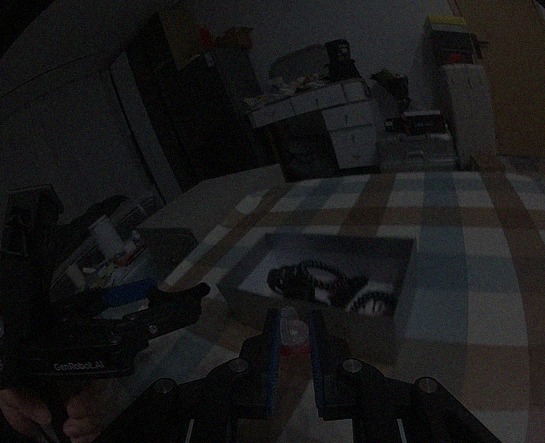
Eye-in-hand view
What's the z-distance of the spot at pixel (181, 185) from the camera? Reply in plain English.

Close to 293.5 cm.

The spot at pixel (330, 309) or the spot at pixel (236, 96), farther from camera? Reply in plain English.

the spot at pixel (236, 96)

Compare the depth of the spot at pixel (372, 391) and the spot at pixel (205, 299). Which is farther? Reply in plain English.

the spot at pixel (205, 299)

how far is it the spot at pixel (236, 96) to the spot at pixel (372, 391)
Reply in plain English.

Close to 220.0 cm.

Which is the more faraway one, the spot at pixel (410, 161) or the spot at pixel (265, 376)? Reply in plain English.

It would be the spot at pixel (410, 161).

